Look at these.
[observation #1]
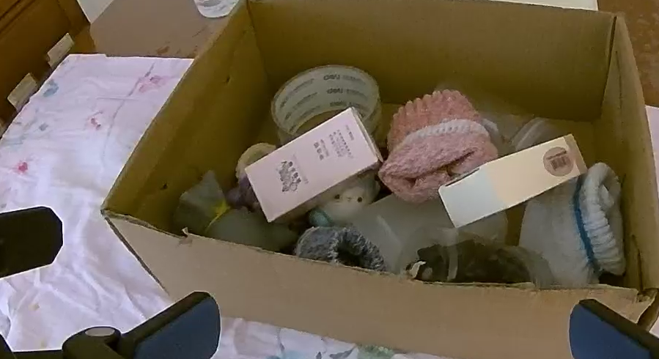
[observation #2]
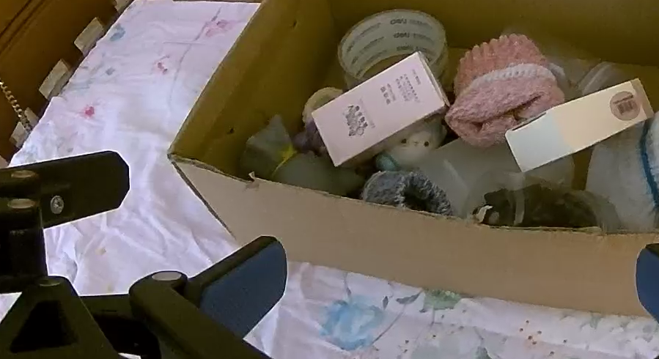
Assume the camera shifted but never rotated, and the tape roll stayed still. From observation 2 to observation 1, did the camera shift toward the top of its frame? Yes
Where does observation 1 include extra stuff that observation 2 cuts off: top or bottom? Top
